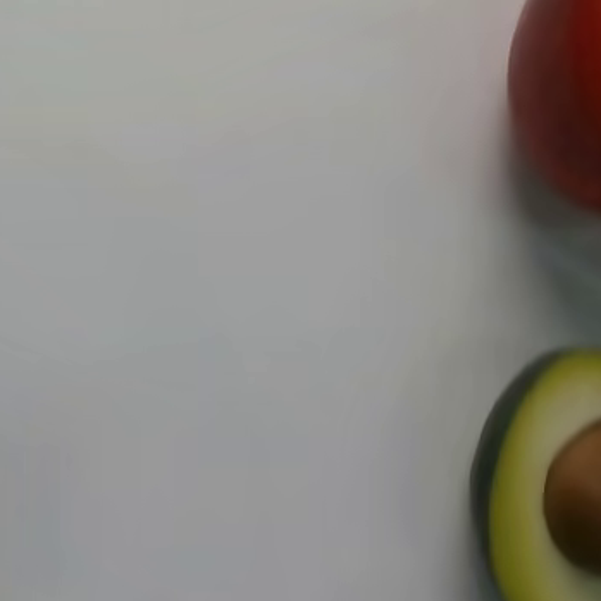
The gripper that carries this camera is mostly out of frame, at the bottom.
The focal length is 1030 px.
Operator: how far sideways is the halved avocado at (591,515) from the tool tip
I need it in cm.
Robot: Probably 6.1 cm right.
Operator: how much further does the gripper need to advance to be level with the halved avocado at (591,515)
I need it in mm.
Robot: 104 mm along the approach axis.
